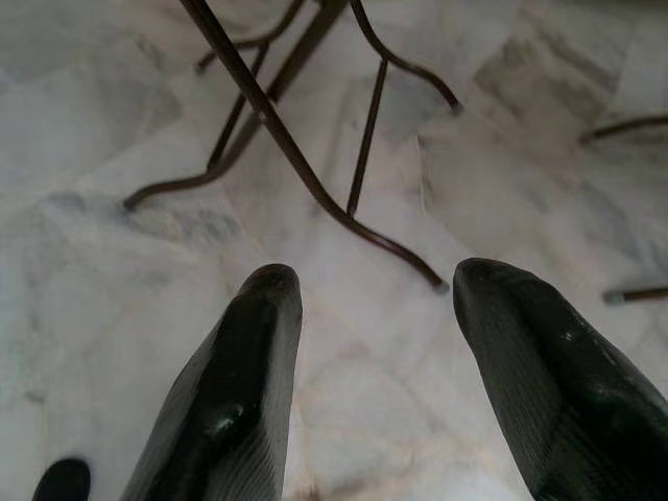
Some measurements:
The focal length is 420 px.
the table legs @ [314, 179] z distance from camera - 627 millimetres.
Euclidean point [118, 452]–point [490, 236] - 754 millimetres.
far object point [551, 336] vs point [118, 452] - Point [118, 452].
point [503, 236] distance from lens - 853 millimetres.
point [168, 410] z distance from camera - 63 millimetres.
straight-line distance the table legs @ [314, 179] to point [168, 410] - 578 millimetres.
